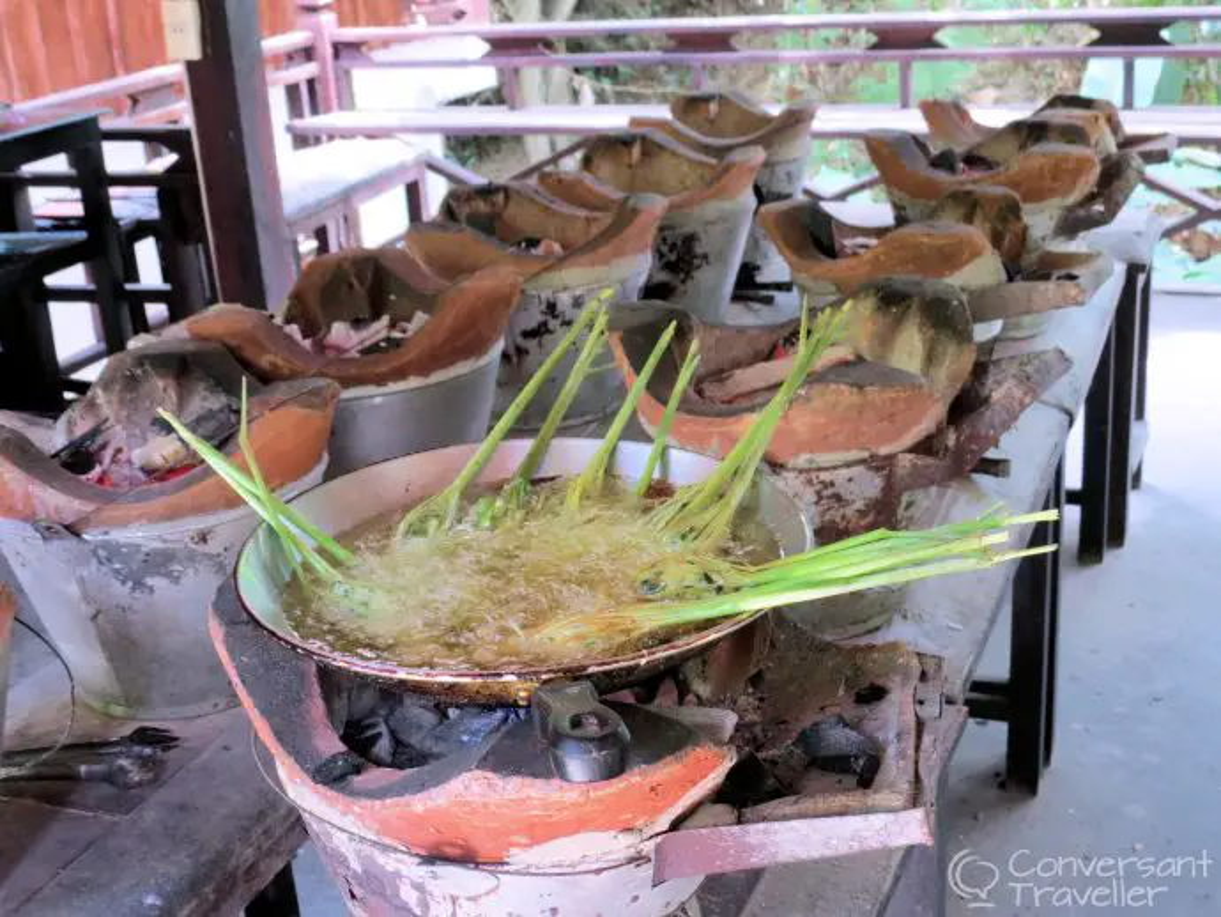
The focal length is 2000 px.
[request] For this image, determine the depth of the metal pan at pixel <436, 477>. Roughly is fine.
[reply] 1.43 m.
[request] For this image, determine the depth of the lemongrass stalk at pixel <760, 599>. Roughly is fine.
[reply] 1.19 m.
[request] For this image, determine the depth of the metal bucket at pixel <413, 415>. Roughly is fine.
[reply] 1.71 m.
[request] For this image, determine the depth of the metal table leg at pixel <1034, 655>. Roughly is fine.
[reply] 2.30 m.
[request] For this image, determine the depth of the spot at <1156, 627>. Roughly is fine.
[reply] 2.76 m.
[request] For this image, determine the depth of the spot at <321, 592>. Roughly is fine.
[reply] 1.29 m.
